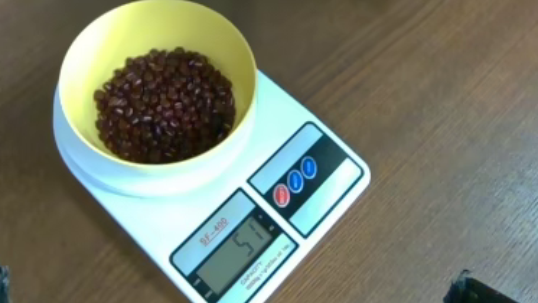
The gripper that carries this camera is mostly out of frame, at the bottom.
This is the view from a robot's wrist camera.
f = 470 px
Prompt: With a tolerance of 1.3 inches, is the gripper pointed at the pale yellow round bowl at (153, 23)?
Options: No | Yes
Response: No

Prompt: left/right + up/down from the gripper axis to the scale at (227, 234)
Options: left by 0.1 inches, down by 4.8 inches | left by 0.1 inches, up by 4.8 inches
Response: left by 0.1 inches, down by 4.8 inches

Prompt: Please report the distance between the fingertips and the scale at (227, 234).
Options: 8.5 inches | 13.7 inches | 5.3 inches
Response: 8.5 inches

